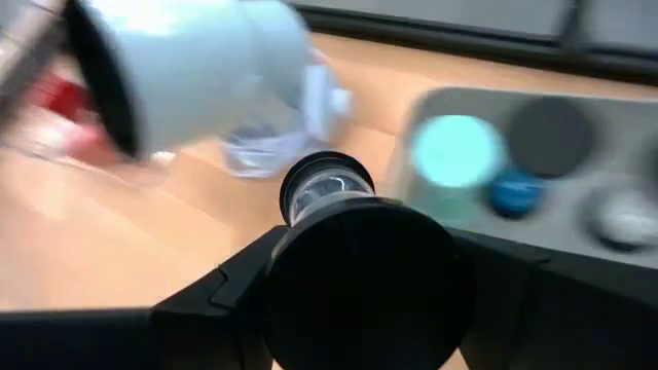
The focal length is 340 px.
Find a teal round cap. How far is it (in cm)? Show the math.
Location: (458, 149)
Endpoints: (411, 151), (502, 151)
Size in pixels = 502 - 411 = 91 px
Physical size ≈ 4.7 cm
Depth = focal length · physical size / size in pixels = 340 · 4.7 / 91 = 17.6 cm
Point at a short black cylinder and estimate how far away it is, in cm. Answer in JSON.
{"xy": [360, 278], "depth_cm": 6.9}
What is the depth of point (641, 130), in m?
0.20
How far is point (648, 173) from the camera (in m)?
0.23
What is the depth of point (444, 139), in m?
0.19
